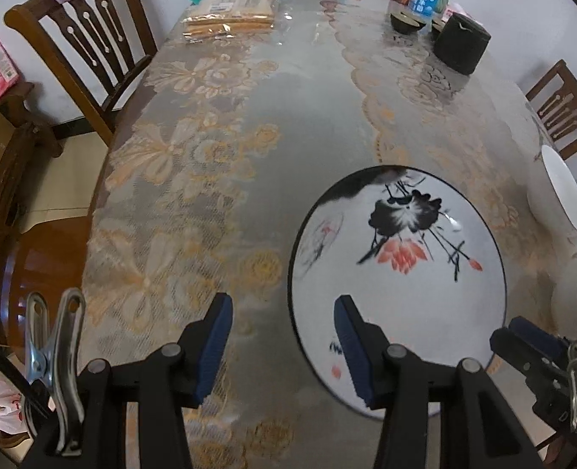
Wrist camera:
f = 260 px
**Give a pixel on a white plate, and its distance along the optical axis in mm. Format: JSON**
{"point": [402, 283], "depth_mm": 178}

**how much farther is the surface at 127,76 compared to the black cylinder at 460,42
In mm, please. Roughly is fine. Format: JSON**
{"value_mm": 296}

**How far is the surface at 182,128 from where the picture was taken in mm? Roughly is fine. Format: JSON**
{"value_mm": 216}

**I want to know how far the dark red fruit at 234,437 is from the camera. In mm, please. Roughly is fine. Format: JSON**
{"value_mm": null}

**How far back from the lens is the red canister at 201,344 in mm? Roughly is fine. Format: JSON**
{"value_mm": null}

